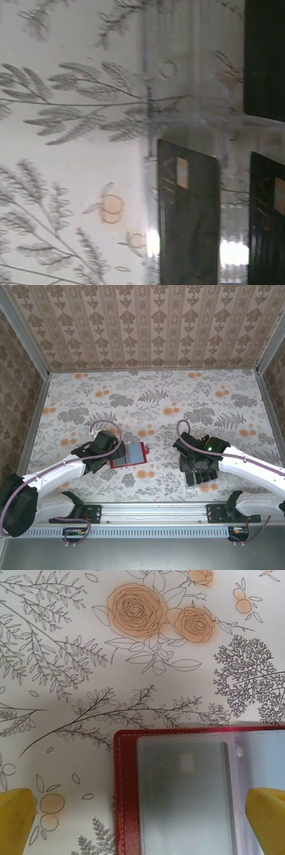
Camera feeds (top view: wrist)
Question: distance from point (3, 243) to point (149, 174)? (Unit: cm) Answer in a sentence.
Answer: My estimate is 7.7cm.

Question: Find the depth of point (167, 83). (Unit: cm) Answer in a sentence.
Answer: That's 17.8cm.

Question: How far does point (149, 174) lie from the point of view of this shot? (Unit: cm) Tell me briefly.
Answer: Looks like 18.5cm.

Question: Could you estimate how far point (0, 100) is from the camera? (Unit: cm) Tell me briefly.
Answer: 18.6cm from the camera.

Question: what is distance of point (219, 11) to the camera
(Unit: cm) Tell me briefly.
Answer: Roughly 17.2cm.

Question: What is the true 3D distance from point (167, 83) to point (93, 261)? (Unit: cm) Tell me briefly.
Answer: Just about 8.9cm.

